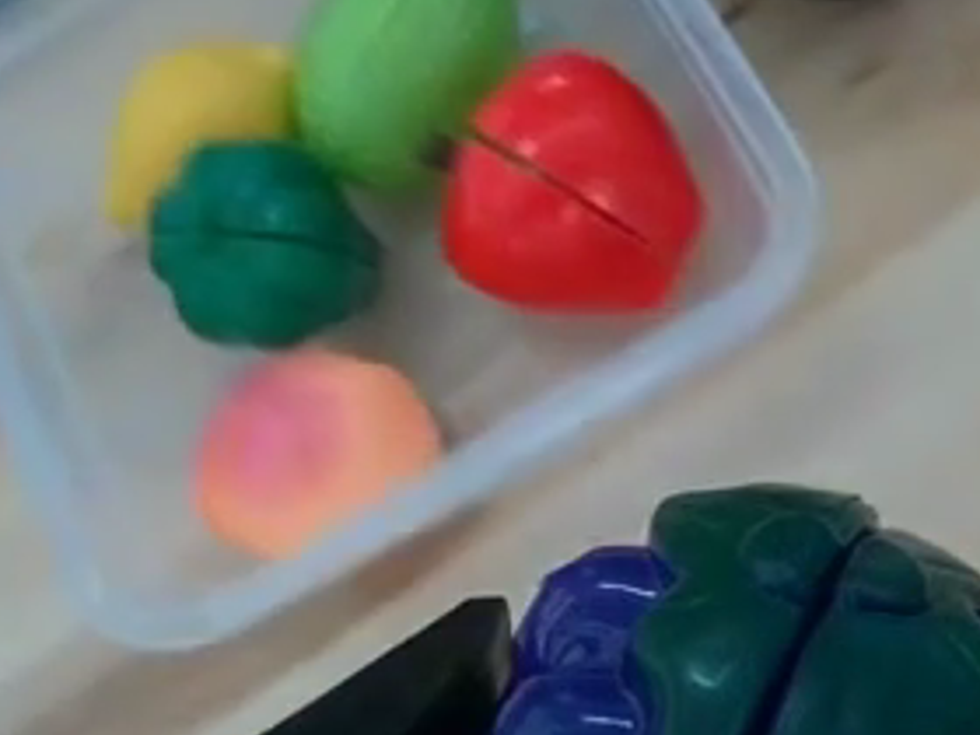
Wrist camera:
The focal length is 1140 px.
would the red fruit seen at (x=572, y=211) be more than 12 centimetres across
(yes/no)
=> No.
What does the green fruit seen at (x=260, y=243) measure across?
=> About 4.4 centimetres.
The red fruit seen at (x=572, y=211) and the green fruit seen at (x=260, y=243): distance?
=> About 7.0 centimetres.
Estimate how far from the lens the red fruit seen at (x=572, y=211) is.
=> About 24.1 centimetres.
